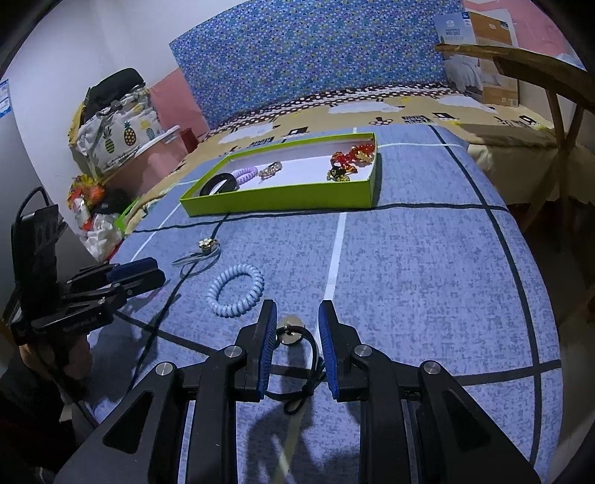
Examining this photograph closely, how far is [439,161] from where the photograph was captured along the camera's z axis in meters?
0.250

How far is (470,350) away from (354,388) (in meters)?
0.097

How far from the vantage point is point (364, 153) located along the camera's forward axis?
281 mm

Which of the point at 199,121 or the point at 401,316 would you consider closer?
the point at 401,316

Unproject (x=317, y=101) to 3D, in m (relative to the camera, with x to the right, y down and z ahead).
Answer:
(0.126, -0.849, 1.110)

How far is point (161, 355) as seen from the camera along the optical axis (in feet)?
0.529

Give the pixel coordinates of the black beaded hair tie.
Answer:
(298, 357)

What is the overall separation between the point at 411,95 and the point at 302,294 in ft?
4.066

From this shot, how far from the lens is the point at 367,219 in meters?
0.211

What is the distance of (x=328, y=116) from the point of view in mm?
818

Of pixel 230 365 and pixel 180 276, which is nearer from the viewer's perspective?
pixel 230 365

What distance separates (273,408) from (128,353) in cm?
16.6

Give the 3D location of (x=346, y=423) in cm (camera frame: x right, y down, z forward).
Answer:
(2.8, 9.6, 9.8)

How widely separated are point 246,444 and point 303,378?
0.058 meters

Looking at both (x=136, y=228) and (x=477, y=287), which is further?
(x=136, y=228)

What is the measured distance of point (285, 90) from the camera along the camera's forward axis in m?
1.197

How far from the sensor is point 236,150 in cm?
78.4

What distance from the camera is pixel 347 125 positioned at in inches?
26.37
